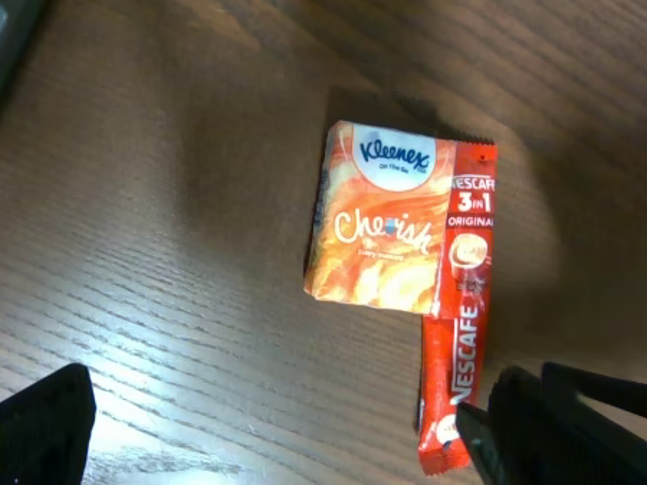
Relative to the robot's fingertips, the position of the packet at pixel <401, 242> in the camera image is higher.
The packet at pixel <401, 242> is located 111 mm from the end effector's fingertips.
